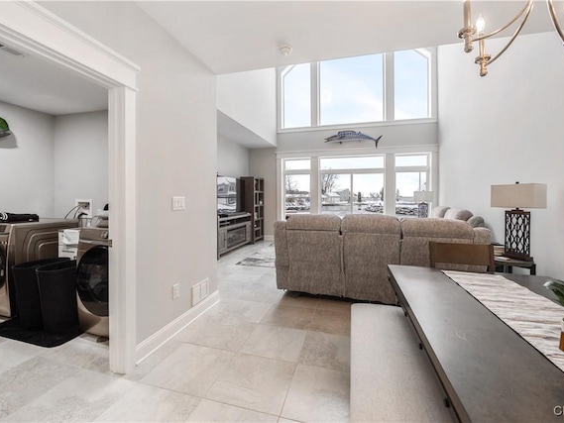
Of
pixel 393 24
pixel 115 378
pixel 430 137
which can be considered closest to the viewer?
pixel 115 378

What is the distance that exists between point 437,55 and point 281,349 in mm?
7573

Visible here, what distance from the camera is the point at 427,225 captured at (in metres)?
2.50

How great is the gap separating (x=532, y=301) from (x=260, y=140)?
18.6 feet

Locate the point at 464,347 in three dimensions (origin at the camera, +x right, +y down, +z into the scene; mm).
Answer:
(603, 450, 868)

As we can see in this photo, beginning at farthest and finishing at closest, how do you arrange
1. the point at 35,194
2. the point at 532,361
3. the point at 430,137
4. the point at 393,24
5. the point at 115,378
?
the point at 430,137
the point at 35,194
the point at 393,24
the point at 115,378
the point at 532,361

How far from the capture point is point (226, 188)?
531cm

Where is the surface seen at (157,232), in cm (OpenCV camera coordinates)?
(-95, 16, 193)

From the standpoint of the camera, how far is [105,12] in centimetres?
151

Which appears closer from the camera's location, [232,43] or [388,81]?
[232,43]

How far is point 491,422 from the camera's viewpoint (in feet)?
1.91

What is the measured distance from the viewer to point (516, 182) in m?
2.71

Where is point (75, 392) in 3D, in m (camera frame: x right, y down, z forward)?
(-1.23, 1.08, 1.51)

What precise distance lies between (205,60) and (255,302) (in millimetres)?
2500

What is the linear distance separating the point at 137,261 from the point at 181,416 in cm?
96

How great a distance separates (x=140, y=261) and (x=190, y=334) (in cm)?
82

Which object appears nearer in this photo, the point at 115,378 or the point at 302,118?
the point at 115,378

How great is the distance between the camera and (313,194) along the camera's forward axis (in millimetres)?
7150

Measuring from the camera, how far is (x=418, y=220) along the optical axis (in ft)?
8.46

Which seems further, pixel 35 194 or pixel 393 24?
pixel 35 194

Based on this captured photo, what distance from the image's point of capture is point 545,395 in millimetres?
658

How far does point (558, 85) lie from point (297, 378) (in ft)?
10.7

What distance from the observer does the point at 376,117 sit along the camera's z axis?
6854 millimetres
